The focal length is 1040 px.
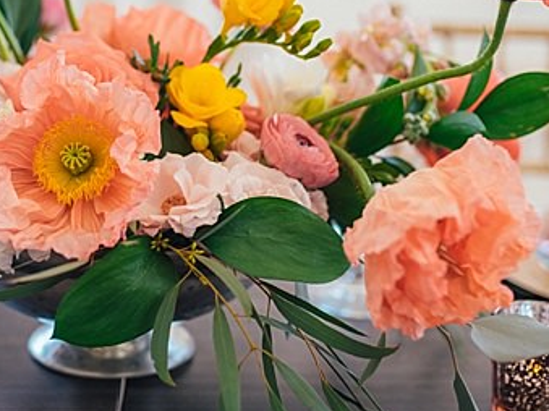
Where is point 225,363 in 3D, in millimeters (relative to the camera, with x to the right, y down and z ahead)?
(-27, 87, 582)

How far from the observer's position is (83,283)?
1.99 ft

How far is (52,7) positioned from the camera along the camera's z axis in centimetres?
98

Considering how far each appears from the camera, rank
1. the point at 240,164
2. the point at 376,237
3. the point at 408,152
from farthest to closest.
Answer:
the point at 408,152 → the point at 240,164 → the point at 376,237

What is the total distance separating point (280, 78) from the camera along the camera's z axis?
0.77m

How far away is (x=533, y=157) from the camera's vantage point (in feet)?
8.11

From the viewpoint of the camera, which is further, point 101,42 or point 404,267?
point 101,42

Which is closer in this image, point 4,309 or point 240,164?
point 240,164

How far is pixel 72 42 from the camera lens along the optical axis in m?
0.69

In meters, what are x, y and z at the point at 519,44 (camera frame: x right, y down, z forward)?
(0.57, -0.38, 2.47)

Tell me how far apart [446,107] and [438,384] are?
220mm

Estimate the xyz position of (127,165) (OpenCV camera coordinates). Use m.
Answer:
(-0.08, -0.02, 0.59)

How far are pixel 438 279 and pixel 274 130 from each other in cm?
19

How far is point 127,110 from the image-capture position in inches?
23.7

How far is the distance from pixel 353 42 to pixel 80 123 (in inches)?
12.3

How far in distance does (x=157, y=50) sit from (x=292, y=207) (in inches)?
6.5

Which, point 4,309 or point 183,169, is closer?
point 183,169

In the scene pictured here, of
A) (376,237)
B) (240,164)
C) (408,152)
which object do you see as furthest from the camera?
(408,152)

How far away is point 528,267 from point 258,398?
40 cm

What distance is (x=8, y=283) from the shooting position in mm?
747

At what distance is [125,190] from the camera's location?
0.60 m

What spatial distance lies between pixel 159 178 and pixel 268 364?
0.13m

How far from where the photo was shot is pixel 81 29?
787mm
